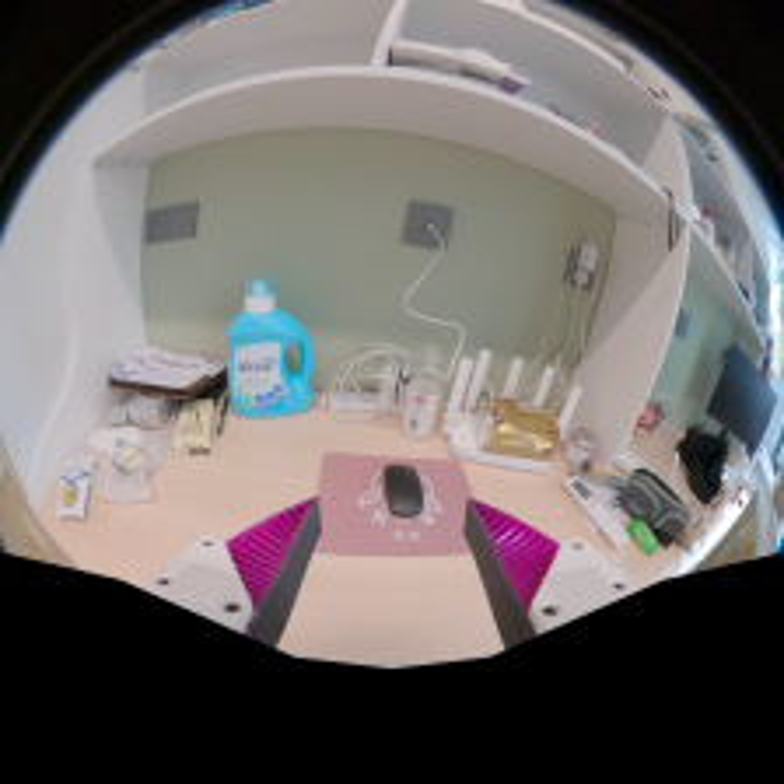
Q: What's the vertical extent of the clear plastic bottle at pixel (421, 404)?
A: It's 18.0 cm tall.
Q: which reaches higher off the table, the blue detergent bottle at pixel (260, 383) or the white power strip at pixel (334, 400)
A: The blue detergent bottle is taller.
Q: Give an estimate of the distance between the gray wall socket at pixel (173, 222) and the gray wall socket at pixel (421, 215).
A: Somewhere around 57.3 cm.
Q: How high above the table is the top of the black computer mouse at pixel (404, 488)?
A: Its top is 2.9 cm up.
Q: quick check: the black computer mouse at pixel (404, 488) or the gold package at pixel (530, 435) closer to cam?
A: The black computer mouse is closer to the camera.
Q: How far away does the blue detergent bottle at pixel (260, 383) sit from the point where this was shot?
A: I'd say 56.0 cm.
